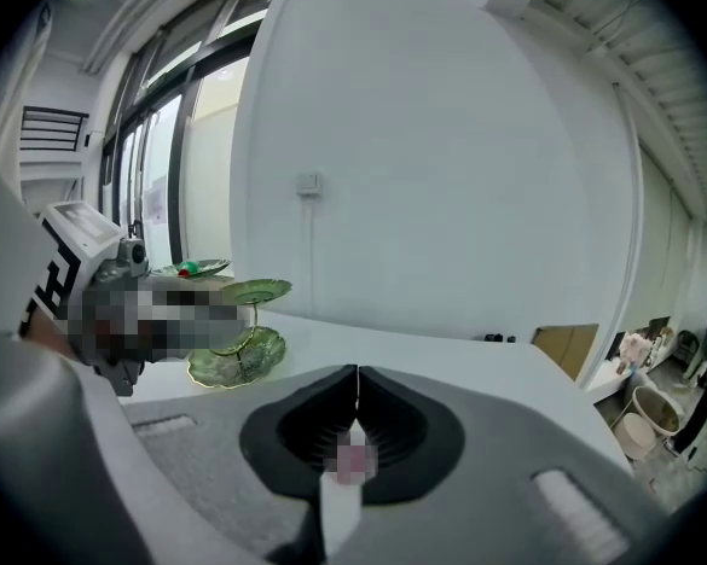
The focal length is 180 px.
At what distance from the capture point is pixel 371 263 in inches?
26.01

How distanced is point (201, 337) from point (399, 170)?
0.672m

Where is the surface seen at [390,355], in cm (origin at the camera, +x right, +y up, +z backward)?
(10.4, -20.5, -48.6)

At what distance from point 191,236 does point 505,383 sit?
1910mm

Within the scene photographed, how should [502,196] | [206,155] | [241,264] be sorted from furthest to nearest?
1. [206,155]
2. [241,264]
3. [502,196]

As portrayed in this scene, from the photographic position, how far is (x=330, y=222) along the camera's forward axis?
642 millimetres

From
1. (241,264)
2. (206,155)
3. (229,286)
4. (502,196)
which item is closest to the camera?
(229,286)

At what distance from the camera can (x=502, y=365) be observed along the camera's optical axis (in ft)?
1.355

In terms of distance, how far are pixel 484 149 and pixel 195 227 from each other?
5.836ft

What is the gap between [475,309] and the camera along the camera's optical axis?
2.133 ft

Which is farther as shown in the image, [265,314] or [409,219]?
[265,314]

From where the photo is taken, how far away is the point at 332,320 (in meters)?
0.750

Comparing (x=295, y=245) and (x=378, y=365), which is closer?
(x=378, y=365)

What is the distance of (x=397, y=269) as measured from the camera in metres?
0.652

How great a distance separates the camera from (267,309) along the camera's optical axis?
77.7 cm

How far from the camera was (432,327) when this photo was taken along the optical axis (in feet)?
2.281

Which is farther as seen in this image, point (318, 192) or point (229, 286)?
point (318, 192)

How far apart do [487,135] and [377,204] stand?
50.5 cm

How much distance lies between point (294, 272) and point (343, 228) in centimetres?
26.5

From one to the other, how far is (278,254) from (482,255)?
31.11 inches

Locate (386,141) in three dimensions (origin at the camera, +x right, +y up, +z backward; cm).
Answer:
(11.4, 48.8, -53.1)

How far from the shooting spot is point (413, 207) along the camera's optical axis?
0.583m

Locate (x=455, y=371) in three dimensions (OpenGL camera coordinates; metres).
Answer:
(0.263, -0.232, -0.415)
